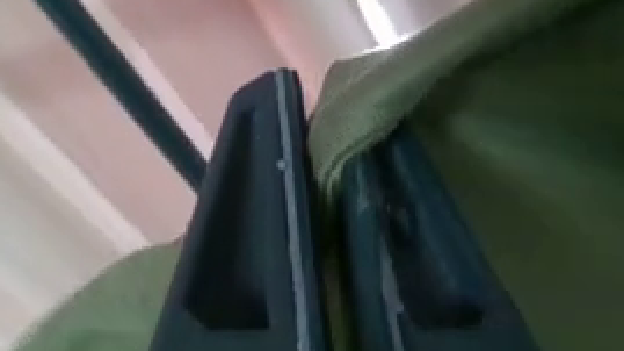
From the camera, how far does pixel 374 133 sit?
0.101 metres

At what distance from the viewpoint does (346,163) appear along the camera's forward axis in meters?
0.104

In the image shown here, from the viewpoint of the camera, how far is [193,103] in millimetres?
818

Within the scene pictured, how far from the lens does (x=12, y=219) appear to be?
0.968m

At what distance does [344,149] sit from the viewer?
10.2 centimetres

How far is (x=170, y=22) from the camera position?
2.454 ft

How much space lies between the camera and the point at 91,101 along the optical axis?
2.693 ft

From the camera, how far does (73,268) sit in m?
1.041
